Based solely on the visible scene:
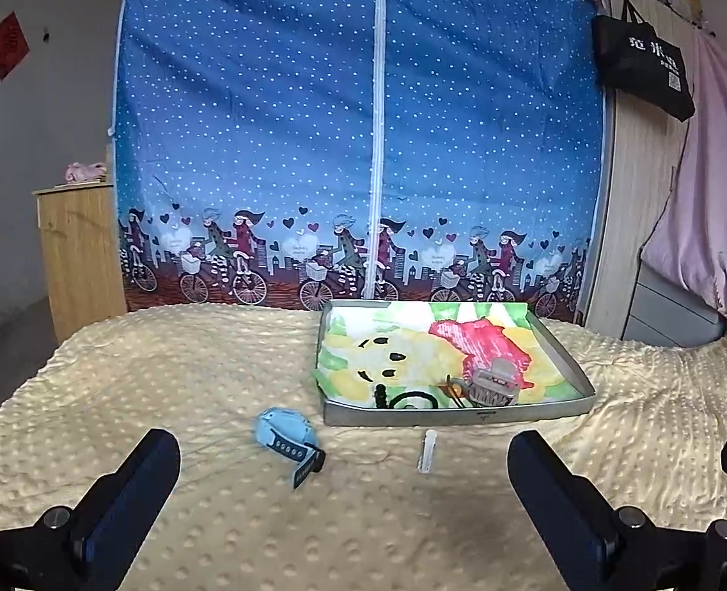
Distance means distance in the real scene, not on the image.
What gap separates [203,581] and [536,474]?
0.812 feet

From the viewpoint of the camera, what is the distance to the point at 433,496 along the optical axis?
312mm

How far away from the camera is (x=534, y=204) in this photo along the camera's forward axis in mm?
1063

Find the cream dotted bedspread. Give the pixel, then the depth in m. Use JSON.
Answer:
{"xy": [351, 580], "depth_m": 0.228}

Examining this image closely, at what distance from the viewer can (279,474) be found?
0.32 m

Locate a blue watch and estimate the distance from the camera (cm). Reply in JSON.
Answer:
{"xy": [287, 439], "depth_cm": 33.9}

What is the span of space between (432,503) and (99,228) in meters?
1.38

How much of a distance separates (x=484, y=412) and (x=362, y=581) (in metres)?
0.24

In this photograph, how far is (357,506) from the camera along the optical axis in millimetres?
292

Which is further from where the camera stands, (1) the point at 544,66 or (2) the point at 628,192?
(2) the point at 628,192

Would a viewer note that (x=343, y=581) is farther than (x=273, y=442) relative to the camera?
No

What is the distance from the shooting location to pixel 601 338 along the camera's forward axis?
636 millimetres

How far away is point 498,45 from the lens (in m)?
0.93

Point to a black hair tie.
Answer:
(413, 402)

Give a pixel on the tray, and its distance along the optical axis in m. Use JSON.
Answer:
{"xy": [453, 417], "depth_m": 0.408}

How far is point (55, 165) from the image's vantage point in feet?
5.76

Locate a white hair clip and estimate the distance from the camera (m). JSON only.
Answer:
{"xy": [428, 450], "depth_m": 0.369}

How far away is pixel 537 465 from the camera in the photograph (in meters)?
0.09

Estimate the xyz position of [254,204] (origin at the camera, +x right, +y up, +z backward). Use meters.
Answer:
(-0.291, 0.246, -1.015)

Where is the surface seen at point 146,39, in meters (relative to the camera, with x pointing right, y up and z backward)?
(-0.624, 0.775, -0.851)

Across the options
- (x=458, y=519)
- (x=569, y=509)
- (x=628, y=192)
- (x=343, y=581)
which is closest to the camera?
(x=569, y=509)

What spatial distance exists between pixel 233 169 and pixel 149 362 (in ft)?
2.23
